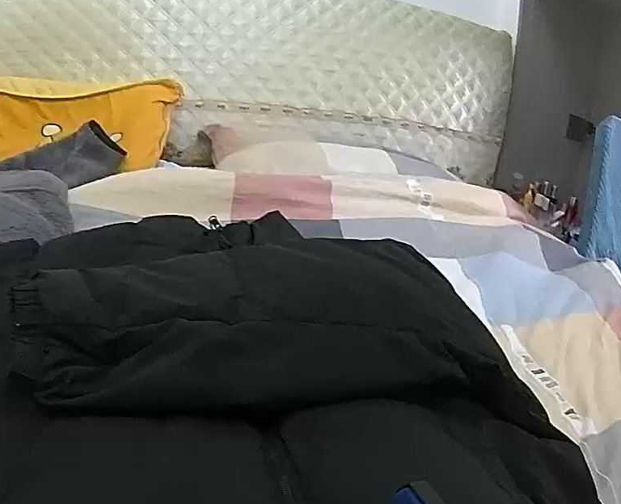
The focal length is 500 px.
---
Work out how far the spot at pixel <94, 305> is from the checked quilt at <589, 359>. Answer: about 637 mm
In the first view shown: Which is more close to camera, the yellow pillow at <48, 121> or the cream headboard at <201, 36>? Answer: the yellow pillow
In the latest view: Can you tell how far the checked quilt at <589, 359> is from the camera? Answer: about 619 mm
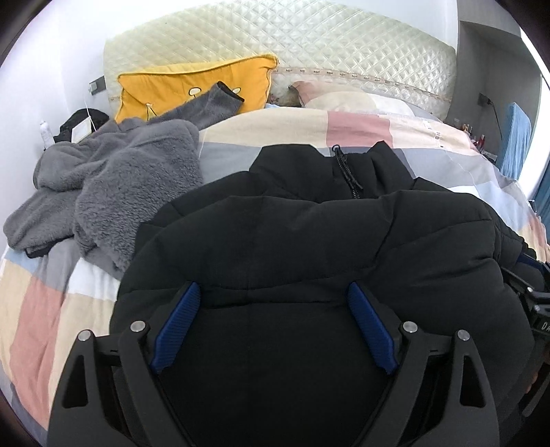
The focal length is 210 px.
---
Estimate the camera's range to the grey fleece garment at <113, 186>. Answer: about 207 mm
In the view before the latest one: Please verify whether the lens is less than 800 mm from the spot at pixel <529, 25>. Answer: nope
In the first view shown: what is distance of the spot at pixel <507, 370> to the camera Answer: about 424 mm
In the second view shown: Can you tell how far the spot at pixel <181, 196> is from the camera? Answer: about 200 mm
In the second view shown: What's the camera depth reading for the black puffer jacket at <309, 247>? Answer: about 119 mm
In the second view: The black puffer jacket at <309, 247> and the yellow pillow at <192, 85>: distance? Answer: about 741 mm
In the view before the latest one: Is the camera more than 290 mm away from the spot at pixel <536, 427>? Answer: yep
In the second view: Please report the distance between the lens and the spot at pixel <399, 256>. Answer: about 115 mm
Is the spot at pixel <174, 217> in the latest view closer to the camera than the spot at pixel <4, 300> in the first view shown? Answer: yep
